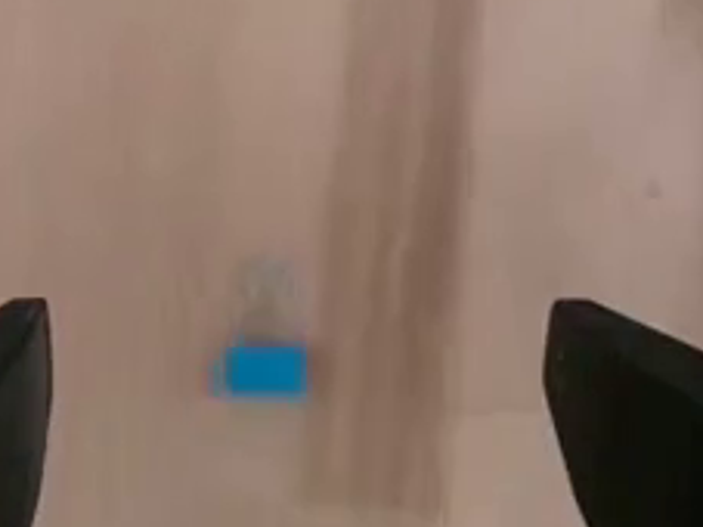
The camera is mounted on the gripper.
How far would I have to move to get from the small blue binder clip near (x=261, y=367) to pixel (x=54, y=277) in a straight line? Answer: 1.7 inches
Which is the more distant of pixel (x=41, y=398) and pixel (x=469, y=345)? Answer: pixel (x=469, y=345)
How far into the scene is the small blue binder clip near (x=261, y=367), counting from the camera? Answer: 7.5 inches
